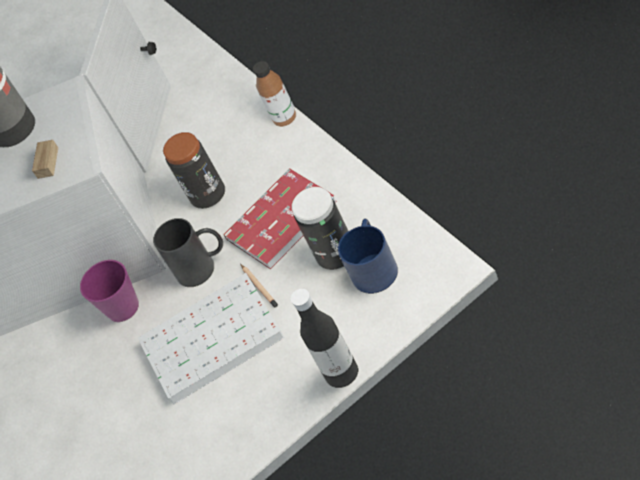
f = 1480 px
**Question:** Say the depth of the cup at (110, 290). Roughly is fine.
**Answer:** About 271 centimeters.

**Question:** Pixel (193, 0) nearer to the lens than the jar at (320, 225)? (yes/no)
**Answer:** No.

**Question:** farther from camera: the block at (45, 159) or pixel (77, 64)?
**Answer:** Pixel (77, 64).

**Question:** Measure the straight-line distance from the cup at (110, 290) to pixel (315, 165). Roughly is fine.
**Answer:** About 44 centimeters.

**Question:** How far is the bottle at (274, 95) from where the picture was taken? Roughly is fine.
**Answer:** About 279 centimeters.

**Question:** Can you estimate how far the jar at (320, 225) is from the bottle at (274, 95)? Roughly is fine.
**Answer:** About 38 centimeters.

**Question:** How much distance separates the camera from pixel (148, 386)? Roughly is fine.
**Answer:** About 259 centimeters.

